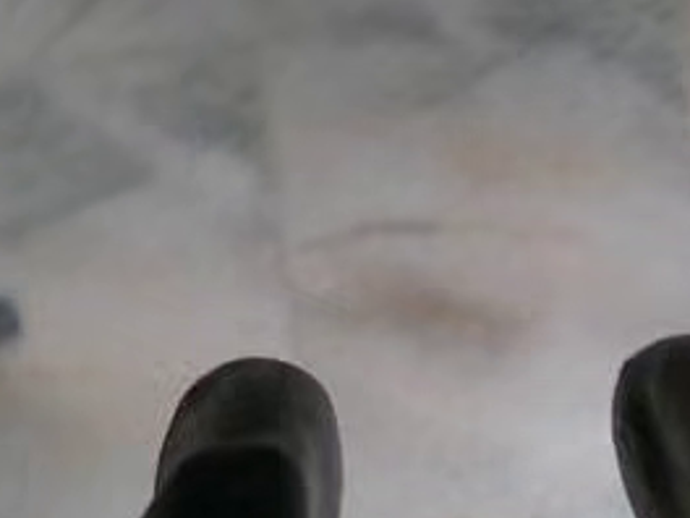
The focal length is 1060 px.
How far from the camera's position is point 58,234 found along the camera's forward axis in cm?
71.8

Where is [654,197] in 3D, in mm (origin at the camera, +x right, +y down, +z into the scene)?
(203, -39, 699)

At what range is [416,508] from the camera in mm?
645

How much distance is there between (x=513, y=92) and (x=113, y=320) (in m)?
0.305

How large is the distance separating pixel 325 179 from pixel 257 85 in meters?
0.085

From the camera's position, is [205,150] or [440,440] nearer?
[440,440]

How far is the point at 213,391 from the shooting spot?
0.310ft

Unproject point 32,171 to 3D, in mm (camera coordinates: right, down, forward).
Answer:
(-213, -58, 742)

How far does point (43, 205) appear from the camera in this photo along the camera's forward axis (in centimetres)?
72.9

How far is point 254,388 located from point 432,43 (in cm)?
67.3

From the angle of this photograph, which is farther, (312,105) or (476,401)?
(312,105)

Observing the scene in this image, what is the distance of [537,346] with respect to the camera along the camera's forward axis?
0.672 meters

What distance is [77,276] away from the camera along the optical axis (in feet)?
2.309

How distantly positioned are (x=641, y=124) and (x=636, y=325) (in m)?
0.138

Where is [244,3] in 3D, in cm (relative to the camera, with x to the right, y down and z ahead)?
(-7.0, -17.6, 77.1)

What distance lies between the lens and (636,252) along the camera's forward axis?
2.259ft

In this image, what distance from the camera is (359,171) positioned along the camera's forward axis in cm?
71.4

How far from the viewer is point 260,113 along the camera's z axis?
0.734 m

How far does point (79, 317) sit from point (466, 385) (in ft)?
0.834

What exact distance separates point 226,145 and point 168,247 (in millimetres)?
80
